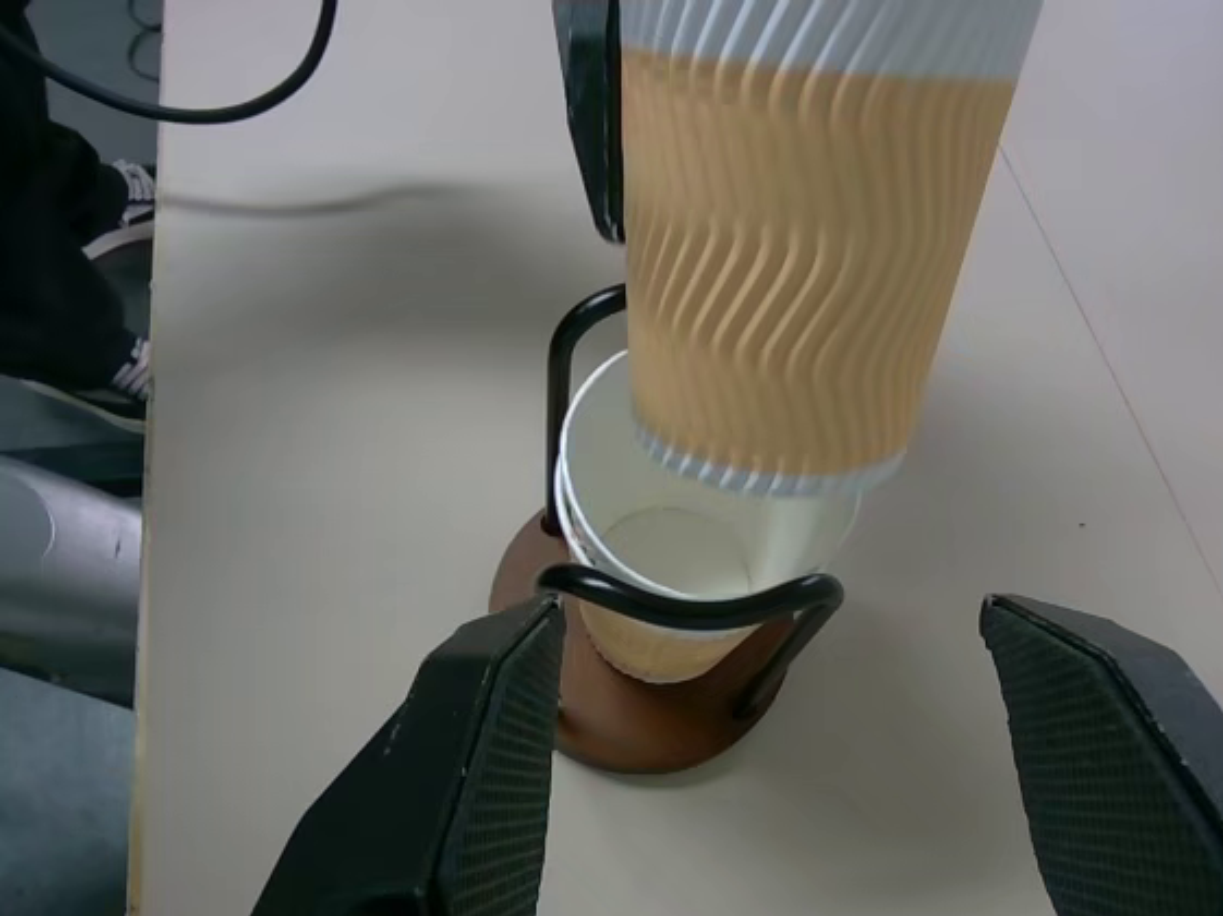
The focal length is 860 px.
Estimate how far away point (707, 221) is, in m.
0.13
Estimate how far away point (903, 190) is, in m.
0.12
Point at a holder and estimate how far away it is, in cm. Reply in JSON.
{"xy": [622, 725], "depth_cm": 27.6}
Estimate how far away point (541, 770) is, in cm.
8.7
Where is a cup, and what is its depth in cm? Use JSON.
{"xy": [812, 140], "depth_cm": 11.9}
